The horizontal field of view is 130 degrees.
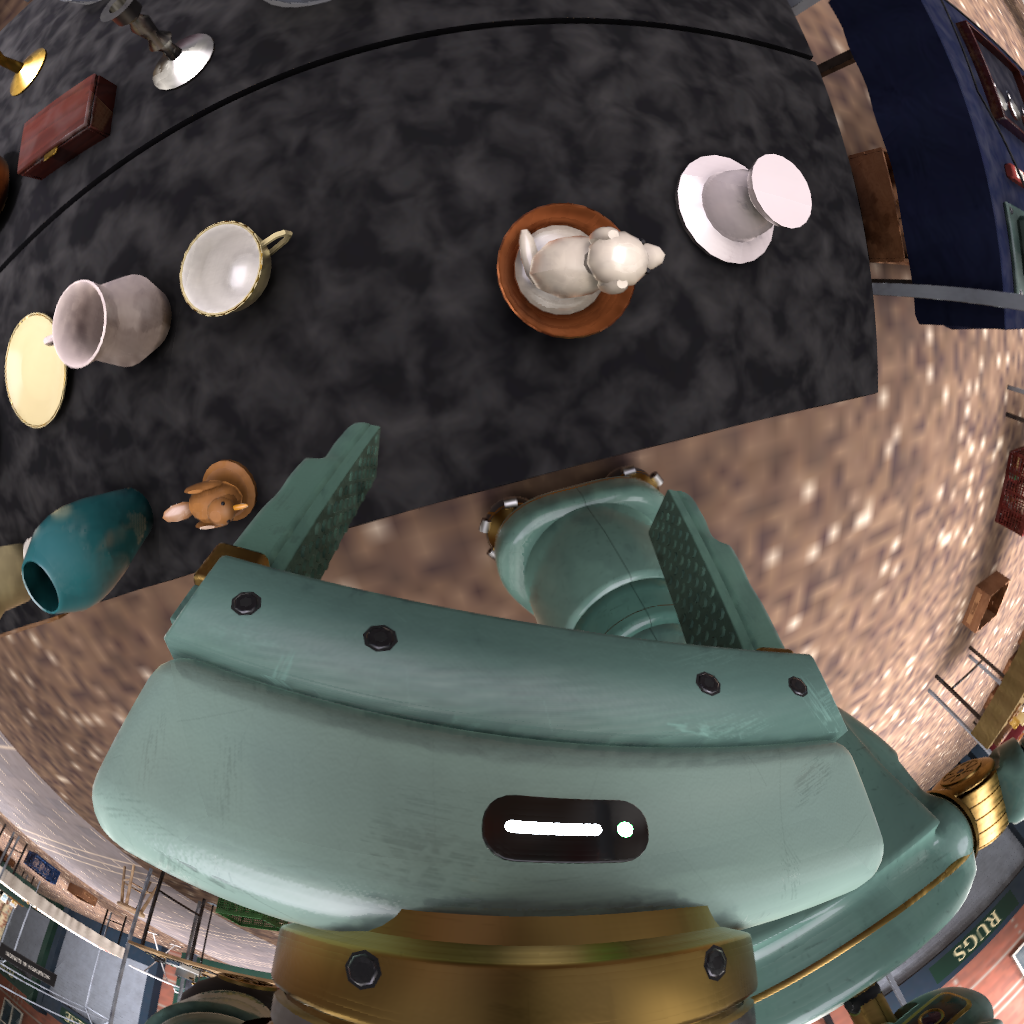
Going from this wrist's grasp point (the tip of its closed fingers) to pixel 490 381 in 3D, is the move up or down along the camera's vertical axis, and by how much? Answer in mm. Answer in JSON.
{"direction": "up", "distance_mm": 111}

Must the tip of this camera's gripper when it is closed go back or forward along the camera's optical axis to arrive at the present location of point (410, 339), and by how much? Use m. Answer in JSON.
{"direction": "forward", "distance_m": 0.230}

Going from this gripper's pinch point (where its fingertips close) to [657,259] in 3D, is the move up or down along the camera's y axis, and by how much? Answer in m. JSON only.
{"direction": "up", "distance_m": 0.165}

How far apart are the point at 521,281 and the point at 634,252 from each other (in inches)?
5.08

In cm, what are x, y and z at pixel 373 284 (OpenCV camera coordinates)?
(-12.5, -20.5, 35.7)

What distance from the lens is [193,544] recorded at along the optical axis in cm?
42.3

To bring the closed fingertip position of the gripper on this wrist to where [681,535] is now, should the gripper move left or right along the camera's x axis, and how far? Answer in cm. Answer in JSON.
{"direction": "right", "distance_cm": 5.0}

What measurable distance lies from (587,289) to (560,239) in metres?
0.045

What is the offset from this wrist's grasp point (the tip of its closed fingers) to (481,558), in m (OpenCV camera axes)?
(-0.094, 0.148, 1.171)

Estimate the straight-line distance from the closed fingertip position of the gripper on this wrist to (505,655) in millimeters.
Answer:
96

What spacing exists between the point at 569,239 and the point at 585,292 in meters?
0.042

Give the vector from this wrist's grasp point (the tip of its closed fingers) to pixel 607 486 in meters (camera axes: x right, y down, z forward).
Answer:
(0.220, -0.049, 0.887)

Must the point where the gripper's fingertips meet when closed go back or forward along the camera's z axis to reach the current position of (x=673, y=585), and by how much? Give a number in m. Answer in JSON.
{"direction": "back", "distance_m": 0.021}

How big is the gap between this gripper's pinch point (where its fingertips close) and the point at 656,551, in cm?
5.2

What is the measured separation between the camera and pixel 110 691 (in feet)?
4.442

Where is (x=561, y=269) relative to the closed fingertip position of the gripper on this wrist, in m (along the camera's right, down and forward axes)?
(0.031, -0.161, 0.134)

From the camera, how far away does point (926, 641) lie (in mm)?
2052

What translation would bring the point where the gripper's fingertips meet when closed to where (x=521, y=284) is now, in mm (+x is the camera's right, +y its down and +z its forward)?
(4, -186, 202)

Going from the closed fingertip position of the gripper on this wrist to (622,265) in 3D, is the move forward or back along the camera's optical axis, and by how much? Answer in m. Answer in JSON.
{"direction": "forward", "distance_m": 0.100}

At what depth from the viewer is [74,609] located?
268mm
